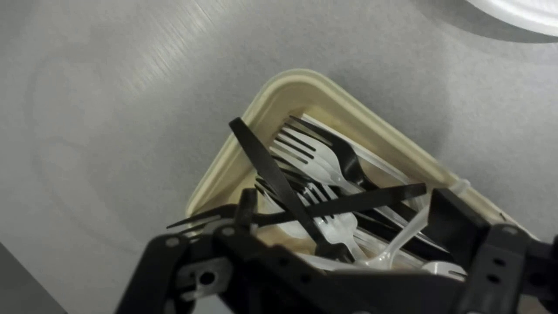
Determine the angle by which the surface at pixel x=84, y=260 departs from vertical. 90°
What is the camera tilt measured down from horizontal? 65°
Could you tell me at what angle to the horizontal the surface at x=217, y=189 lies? 64°
